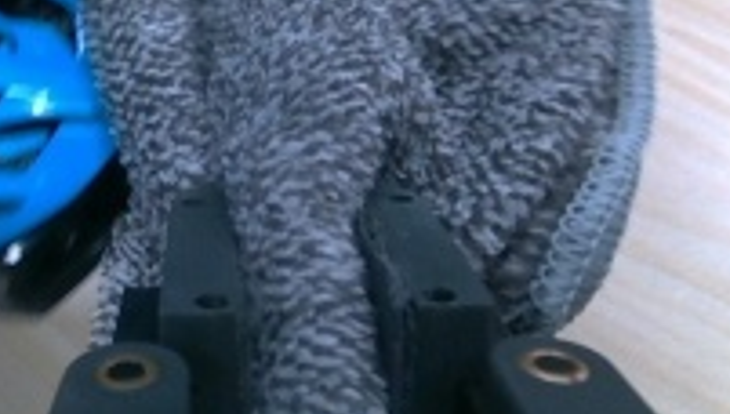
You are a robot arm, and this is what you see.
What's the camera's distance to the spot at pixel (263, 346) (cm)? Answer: The spot at pixel (263, 346) sits about 8.5 centimeters away.
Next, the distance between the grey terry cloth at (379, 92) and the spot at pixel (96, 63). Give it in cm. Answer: 3.9 centimeters or so.
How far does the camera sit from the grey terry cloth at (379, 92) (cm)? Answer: Maybe 10.8 centimeters.
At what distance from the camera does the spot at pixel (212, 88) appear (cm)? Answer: Roughly 11.0 centimeters from the viewpoint.
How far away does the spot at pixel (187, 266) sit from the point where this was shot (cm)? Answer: 8.1 centimeters from the camera.
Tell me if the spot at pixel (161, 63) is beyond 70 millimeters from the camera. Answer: Yes.
